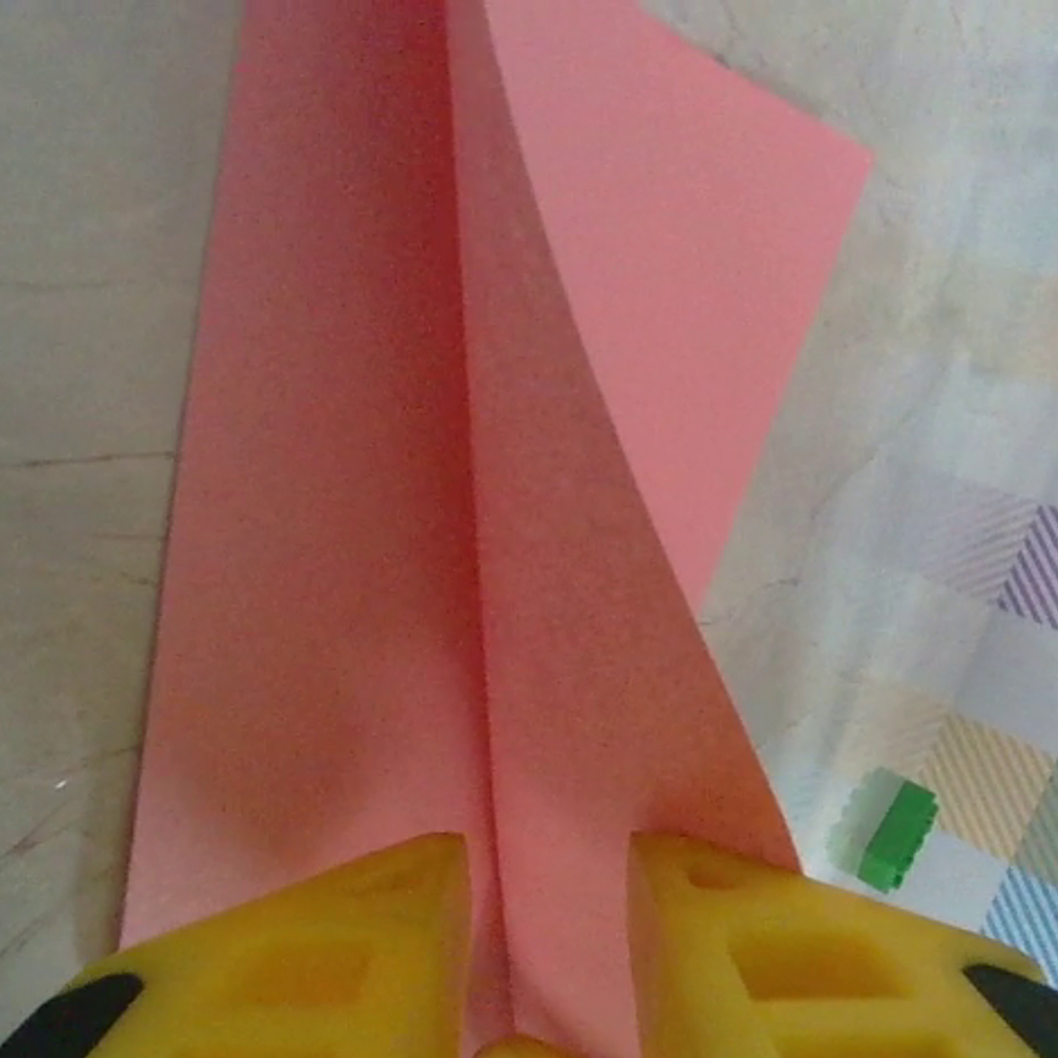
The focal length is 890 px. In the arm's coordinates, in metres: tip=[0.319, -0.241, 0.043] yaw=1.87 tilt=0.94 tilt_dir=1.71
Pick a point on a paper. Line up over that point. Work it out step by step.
Paper: pixel (445, 547)
Spot straight below the gripper: (396, 785)
Error right in the picture ≈ 0.011 m
Error up in the picture ≈ 0.028 m
Picture right, in the arm's axes = (cos(yaw), sin(yaw)) = (cos(1.87), sin(1.87)) = (-0.295, 0.956)
Picture up, in the arm's axes = (-sin(yaw), cos(yaw)) = (-0.956, -0.295)
Move = error right × picture right + error up × picture up = 0.011 × (-0.295, 0.956) + 0.028 × (-0.956, -0.295) = (-0.030, 0.002) m
New position = tip + move = (0.319, -0.241) + (-0.030, 0.002) = (0.289, -0.239) m
Distance to move = √((-0.030)² + 0.002²) = 0.030 m
Lined up before moving (within 0.02 m)? 0.030 ≥ 0.02, so no
